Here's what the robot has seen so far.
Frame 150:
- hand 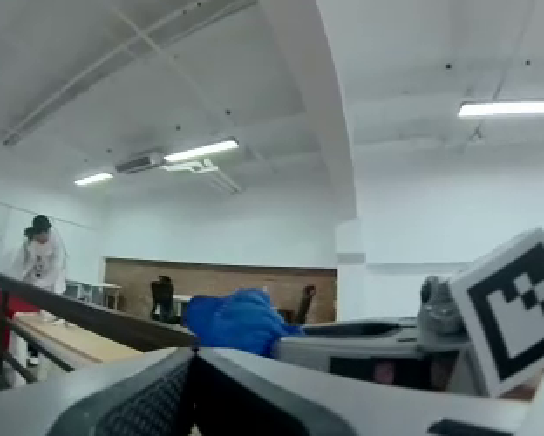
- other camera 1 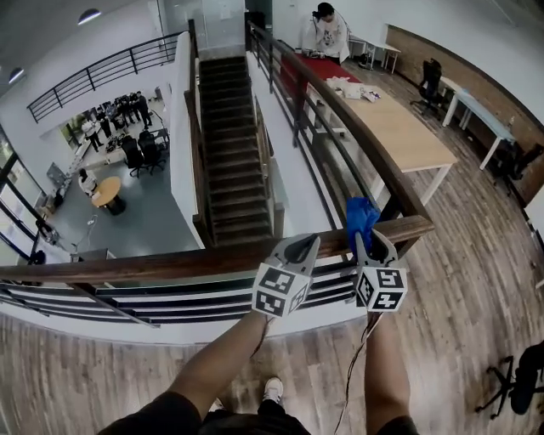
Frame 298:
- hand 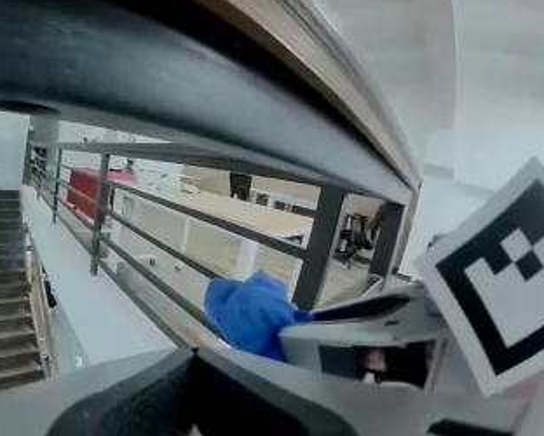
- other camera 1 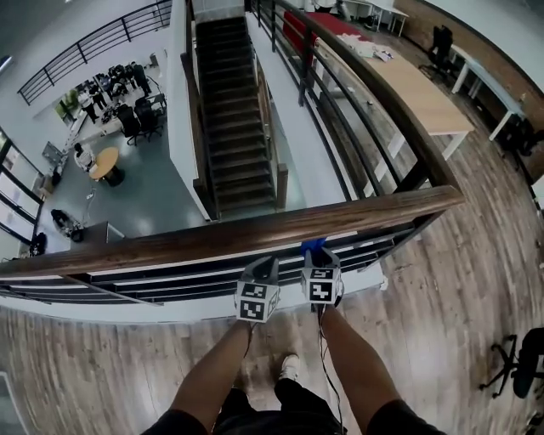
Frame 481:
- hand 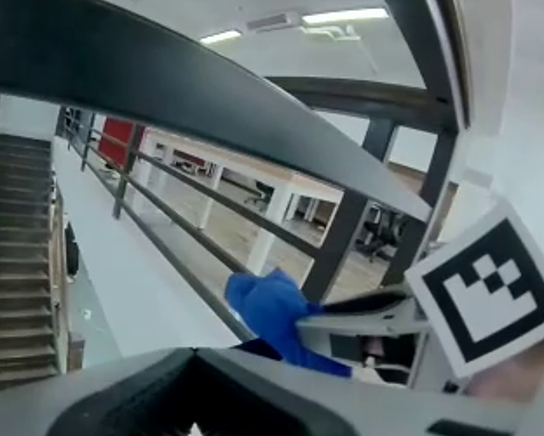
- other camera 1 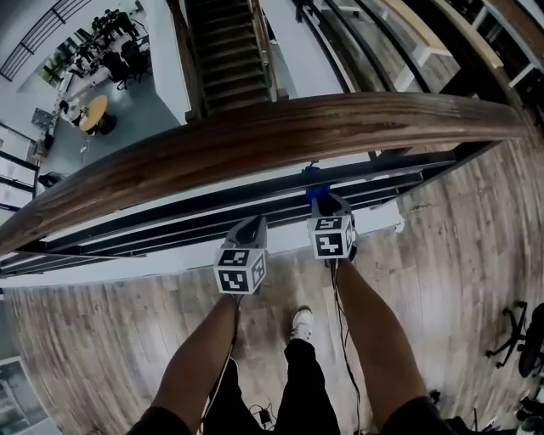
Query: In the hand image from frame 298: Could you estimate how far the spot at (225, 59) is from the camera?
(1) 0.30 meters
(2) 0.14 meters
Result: 2
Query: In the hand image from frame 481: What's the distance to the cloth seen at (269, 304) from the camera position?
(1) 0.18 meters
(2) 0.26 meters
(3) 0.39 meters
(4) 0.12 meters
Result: 2
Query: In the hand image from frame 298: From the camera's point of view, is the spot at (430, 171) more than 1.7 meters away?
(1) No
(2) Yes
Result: 2
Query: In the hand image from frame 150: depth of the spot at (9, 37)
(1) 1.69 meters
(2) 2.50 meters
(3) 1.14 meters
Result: 1
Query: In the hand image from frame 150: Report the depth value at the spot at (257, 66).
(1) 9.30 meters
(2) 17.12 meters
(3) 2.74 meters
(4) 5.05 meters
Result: 3
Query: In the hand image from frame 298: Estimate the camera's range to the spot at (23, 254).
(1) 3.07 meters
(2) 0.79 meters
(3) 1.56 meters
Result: 1
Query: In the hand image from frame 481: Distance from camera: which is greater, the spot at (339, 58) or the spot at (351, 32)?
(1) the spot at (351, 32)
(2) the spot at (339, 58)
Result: 2
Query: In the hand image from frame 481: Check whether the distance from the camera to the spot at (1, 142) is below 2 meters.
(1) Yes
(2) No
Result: 2
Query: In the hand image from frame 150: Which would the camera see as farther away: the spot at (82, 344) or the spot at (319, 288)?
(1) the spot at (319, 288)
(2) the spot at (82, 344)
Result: 1
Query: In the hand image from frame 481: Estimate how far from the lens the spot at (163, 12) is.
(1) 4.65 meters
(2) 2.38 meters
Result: 1
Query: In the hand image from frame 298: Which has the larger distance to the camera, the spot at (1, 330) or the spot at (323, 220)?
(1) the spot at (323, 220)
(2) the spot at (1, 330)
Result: 2
